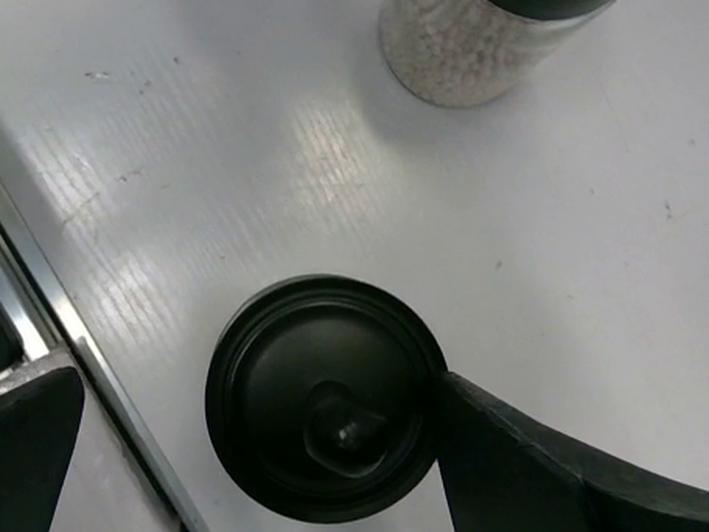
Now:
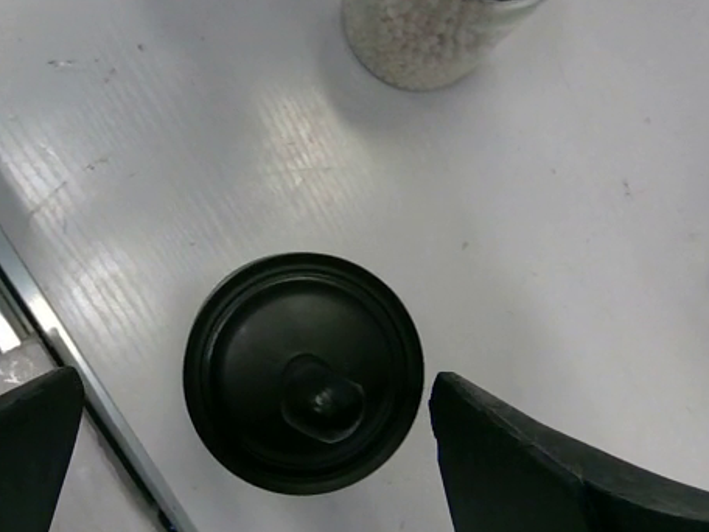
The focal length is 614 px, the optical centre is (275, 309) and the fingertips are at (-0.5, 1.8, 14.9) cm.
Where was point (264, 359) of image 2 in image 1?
[287, 383]
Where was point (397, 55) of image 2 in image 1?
[434, 72]
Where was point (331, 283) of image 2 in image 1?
[356, 309]
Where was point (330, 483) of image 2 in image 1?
[351, 511]
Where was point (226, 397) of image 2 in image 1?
[248, 420]
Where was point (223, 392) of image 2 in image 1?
[245, 416]
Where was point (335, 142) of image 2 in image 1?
[368, 158]
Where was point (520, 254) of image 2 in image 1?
[555, 275]
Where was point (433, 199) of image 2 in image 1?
[467, 218]
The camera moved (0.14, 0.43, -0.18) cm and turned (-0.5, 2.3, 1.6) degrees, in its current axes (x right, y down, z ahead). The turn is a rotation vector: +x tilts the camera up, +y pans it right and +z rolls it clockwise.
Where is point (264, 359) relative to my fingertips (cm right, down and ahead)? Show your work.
In image 1: (287, 383)
Lens distortion: small
Corrected for the turn = (287, 383) rotated by (0.5, -2.3, -1.6) degrees = (264, 378)
Parallax in y = 378 - 359 = 19 px
Pixels from centre = 378 - 309 = 69 px
Depth = (focal length · move down - pixels from centre · move ahead) / parallax = (614 · 0.43 - 69 · (-0.18)) / 19 = (264.02 - (-12.42)) / 19 = 276.44 / 19 = 14.5 cm
Right of the camera = (x - centre x) · depth / focal length = (264 - 275) · 14.5 / 614 = -0.3 cm
Down from the camera = (y - centre y) · depth / focal length = (359 - 309) · 14.5 / 614 = 1.2 cm
From the fingertips = (right, down, depth) - fingertips = (-0.3, 1.2, 14.5) - (-0.5, 1.8, 14.9) = (0.2, -0.6, -0.4) cm
Between the fingers? yes
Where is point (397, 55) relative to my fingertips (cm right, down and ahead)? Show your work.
In image 1: (434, 72)
Lens distortion: small
Corrected for the turn = (434, 72) rotated by (0.5, -2.3, -1.6) degrees = (402, 64)
Parallax in y = 64 - 55 = 9 px, too small to triangulate
Estimated depth ≈ 22.8 cm
Right of the camera = (x - centre x) · depth / focal length = (397 - 275) · 22.8 / 614 = 4.5 cm
Down from the camera = (y - centre y) · depth / focal length = (55 - 309) · 22.8 / 614 = -9.4 cm
From the fingertips = (right, down, depth) - fingertips = (4.5, -9.4, 22.8) - (-0.5, 1.8, 14.9) = (5.0, -11.2, 7.9) cm
Between the fingers? no
